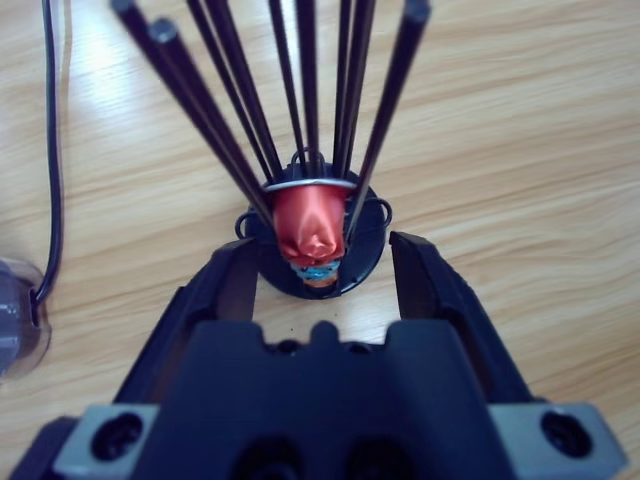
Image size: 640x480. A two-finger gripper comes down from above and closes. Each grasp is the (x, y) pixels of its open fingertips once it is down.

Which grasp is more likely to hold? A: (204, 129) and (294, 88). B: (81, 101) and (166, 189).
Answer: A

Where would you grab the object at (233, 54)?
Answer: [[205, 127], [291, 86]]

